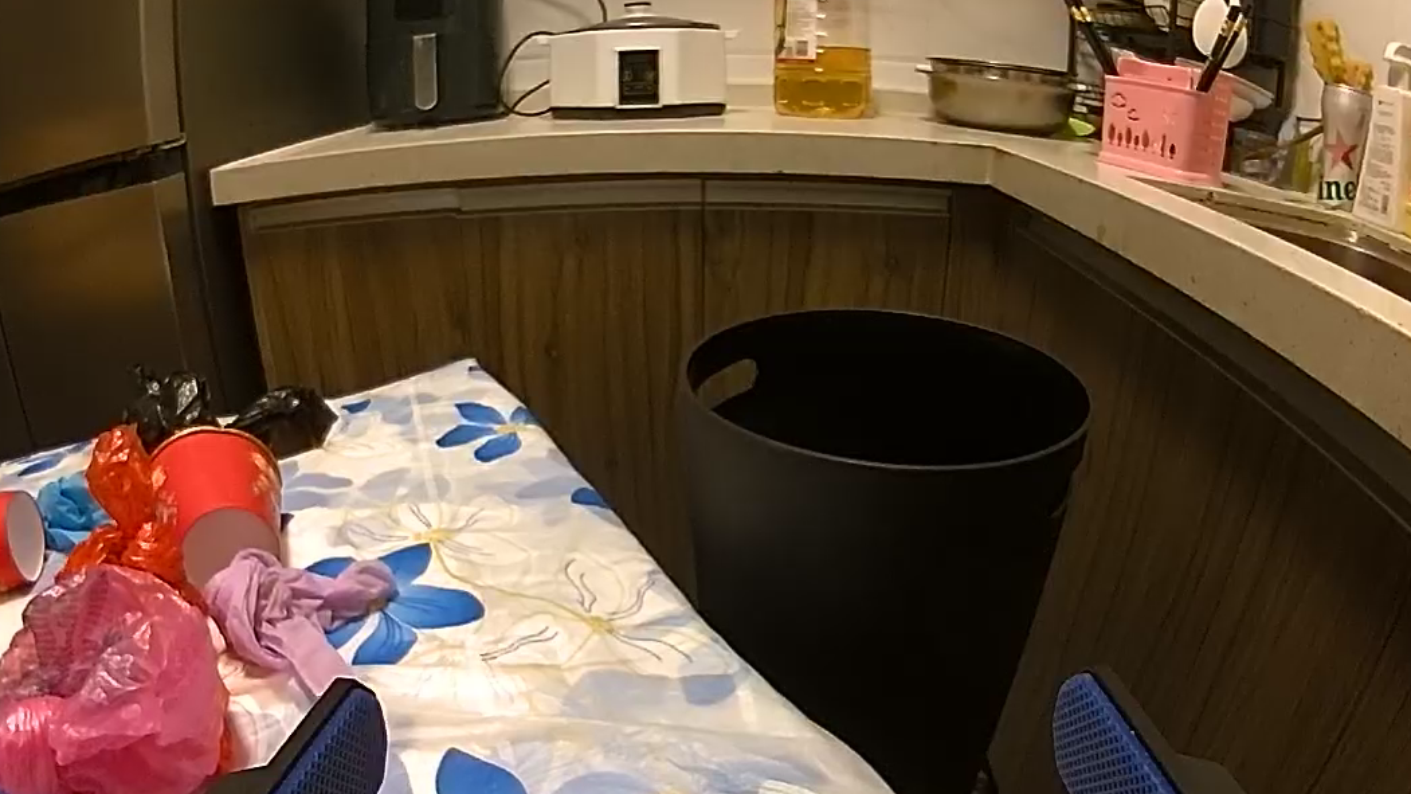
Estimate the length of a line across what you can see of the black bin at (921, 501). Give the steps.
True span ≈ 19.4 cm
Edges: (689, 496), (1037, 601)
Apparent span = √((1037 − 689)² + (601 − 496)²) = 363 px
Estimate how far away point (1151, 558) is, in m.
0.586
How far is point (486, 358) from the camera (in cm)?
101.1
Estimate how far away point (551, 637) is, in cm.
35.1
